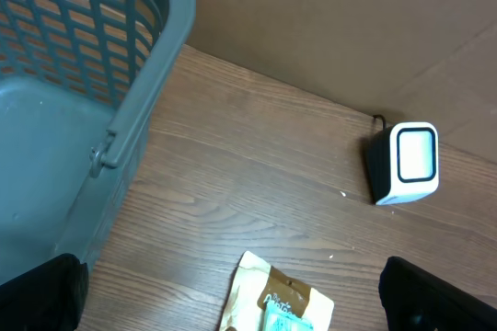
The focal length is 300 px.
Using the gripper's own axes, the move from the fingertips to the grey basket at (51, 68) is 230 millimetres to the left, 17 millimetres up and 333 millimetres forward.
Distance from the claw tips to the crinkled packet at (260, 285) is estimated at 350 millimetres.
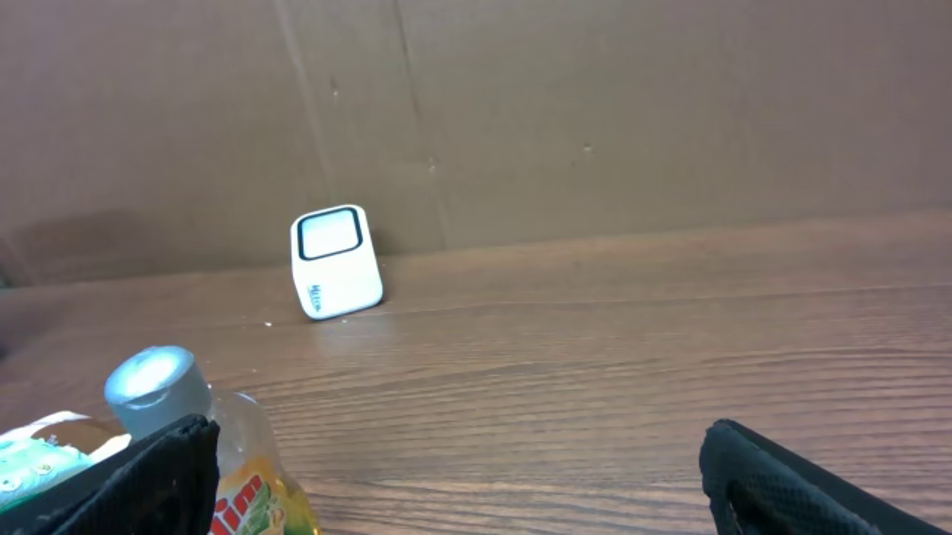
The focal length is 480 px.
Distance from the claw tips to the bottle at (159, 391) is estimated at 144 millimetres.
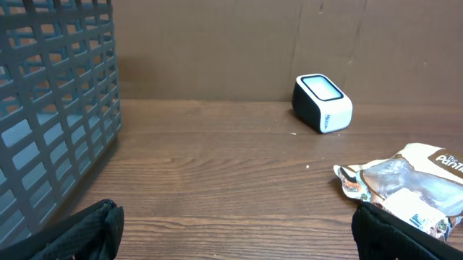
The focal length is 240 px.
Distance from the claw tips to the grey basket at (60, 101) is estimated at 232 millimetres.
